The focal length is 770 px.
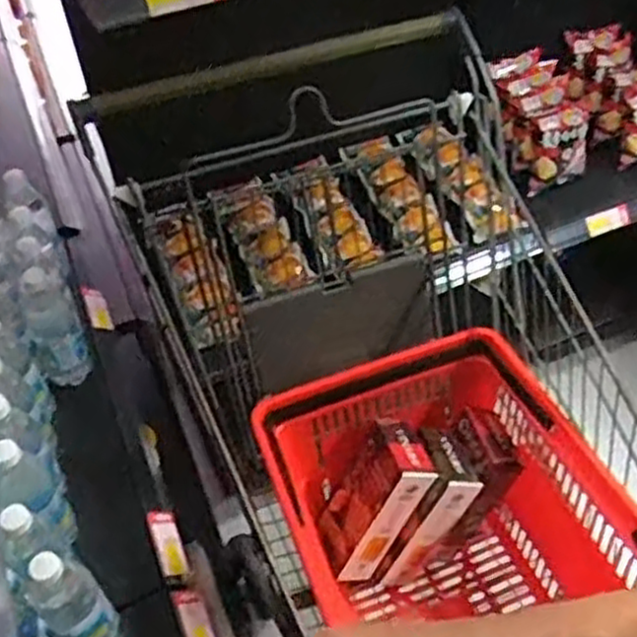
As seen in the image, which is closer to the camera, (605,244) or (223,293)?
(223,293)

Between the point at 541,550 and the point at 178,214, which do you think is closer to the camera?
the point at 541,550

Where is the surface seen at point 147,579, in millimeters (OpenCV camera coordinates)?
(-227, 346, 1055)

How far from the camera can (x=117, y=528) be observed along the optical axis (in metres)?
1.097

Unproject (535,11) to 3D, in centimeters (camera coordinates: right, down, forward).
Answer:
(33.2, -46.8, 113.5)

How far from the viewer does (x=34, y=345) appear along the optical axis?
1.080 meters

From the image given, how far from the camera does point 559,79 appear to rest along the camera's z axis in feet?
4.308

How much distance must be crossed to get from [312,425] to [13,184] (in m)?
0.601

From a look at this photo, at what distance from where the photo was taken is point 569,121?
49.96 inches

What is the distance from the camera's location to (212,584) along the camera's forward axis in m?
1.326

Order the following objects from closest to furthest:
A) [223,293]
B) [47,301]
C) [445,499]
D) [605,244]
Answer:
[445,499], [47,301], [223,293], [605,244]

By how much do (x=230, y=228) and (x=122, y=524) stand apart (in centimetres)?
50.2

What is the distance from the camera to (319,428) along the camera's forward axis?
0.934m

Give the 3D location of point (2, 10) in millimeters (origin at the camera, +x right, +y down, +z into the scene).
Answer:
(-693, -676, 1660)

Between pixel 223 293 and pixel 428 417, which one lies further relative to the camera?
pixel 223 293

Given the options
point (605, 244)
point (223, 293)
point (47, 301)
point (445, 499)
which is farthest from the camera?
point (605, 244)

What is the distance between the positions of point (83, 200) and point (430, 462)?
2.700 ft

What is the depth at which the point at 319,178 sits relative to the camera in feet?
4.443

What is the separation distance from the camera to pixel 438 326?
43.68 inches

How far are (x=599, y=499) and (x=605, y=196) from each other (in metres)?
0.779

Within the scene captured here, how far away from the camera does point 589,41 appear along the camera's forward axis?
1.246m

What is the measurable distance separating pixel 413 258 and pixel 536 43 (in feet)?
1.662

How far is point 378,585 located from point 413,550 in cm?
6.7
